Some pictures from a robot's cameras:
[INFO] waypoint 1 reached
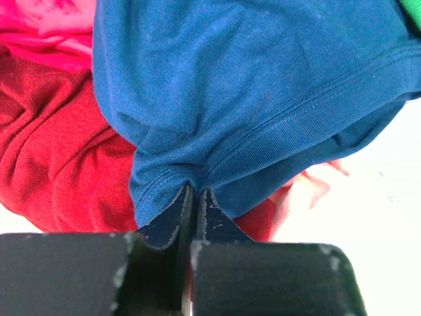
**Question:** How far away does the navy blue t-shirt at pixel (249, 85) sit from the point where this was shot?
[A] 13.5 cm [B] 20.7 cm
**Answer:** A

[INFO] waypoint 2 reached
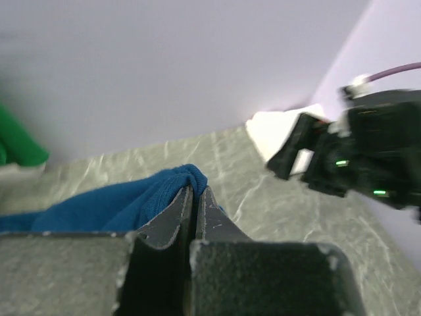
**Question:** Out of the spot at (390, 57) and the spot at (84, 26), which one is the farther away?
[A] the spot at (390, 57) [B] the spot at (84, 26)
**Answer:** A

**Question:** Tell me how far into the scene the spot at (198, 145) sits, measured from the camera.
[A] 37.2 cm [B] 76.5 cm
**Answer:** B

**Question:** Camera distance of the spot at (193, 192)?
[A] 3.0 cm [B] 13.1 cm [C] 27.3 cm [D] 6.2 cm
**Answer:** B

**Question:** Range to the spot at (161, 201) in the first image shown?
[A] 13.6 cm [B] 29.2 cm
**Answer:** A

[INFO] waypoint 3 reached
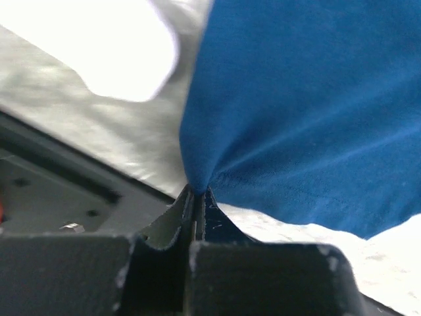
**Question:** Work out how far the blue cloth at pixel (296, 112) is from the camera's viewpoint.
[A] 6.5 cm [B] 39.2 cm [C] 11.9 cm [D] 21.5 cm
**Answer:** C

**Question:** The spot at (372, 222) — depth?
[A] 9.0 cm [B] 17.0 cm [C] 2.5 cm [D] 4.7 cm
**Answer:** B

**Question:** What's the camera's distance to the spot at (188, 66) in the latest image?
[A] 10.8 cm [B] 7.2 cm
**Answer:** A

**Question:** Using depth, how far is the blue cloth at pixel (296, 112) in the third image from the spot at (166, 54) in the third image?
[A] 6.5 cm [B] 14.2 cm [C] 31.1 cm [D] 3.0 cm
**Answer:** A

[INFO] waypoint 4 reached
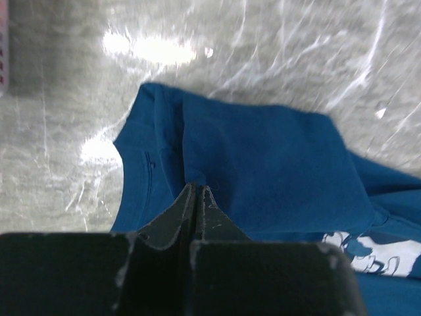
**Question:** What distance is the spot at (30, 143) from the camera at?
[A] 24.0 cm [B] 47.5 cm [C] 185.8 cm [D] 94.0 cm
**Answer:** A

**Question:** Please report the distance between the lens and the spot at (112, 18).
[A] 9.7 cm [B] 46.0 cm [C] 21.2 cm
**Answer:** C

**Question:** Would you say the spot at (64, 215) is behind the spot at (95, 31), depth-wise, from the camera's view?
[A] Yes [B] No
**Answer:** A

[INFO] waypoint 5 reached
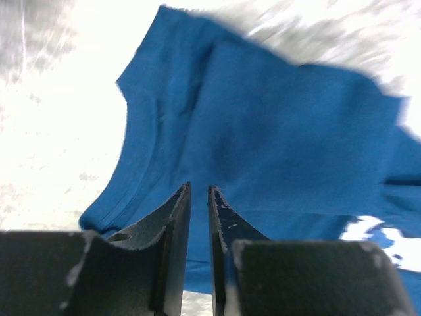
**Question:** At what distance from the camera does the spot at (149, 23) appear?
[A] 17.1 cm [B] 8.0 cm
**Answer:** A

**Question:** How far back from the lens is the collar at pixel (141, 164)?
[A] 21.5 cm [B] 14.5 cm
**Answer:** A

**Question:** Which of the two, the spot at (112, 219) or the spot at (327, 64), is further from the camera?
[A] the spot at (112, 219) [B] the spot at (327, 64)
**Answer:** A

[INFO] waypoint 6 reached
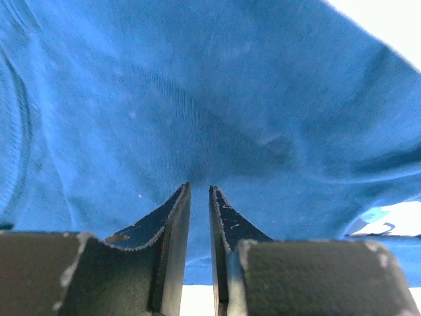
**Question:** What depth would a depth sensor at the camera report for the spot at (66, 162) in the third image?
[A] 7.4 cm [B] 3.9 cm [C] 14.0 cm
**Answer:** C

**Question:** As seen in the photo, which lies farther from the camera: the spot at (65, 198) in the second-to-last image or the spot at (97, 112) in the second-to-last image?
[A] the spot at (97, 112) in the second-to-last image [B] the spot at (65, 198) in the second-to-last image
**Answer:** B

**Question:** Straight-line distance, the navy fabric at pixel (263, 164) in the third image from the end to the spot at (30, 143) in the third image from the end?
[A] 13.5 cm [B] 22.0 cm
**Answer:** B

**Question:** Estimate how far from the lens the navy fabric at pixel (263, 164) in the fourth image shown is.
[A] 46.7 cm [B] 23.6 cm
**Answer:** B

